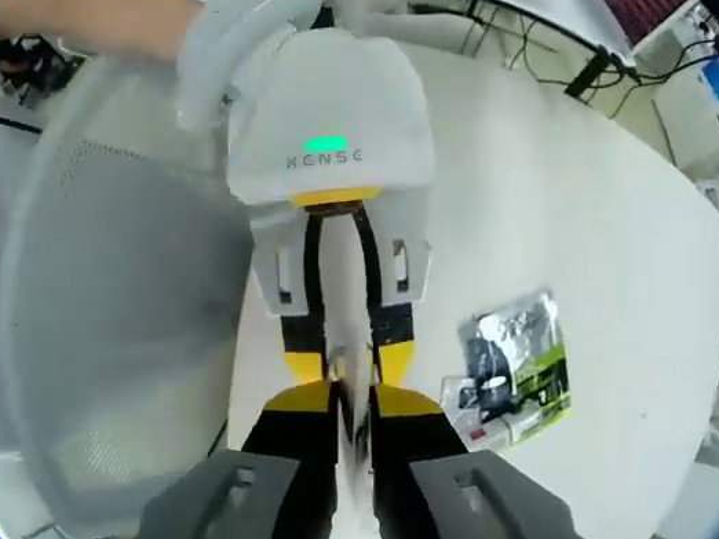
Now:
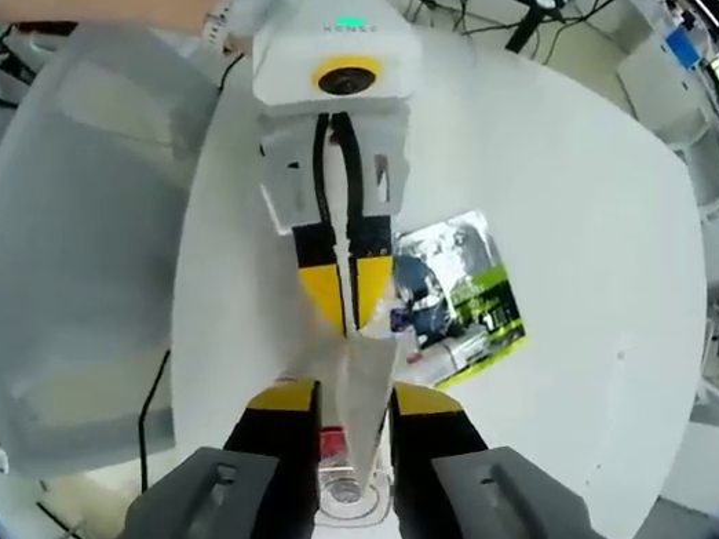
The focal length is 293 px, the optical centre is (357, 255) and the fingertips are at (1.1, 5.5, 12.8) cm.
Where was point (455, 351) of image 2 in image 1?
[514, 427]
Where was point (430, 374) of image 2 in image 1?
[490, 445]
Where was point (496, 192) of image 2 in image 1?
[566, 263]
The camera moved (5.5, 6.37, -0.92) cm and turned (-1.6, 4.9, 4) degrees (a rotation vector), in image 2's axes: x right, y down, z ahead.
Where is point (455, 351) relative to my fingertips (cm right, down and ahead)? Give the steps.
In image 1: (514, 427)
Lens distortion: too large to triangulate
Estimated depth: about 24.0 cm
Right of the camera: about 8.8 cm
Down from the camera: about 8.6 cm
From the fingertips = (right, down, depth) - fingertips = (8.8, 8.6, 24.0) - (1.1, 5.5, 12.8) = (7.7, 3.1, 11.2) cm
If I closed now, would that point be between the fingertips? no
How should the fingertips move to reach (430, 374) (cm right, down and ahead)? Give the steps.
In image 1: (490, 445)
Lens distortion: too large to triangulate
Estimated depth: about 23.5 cm
Right of the camera: about 6.4 cm
Down from the camera: about 10.4 cm
From the fingertips = (right, down, depth) - fingertips = (6.4, 10.4, 23.5) - (1.1, 5.5, 12.8) = (5.3, 4.9, 10.7) cm
If I closed now, would that point be between the fingertips? no
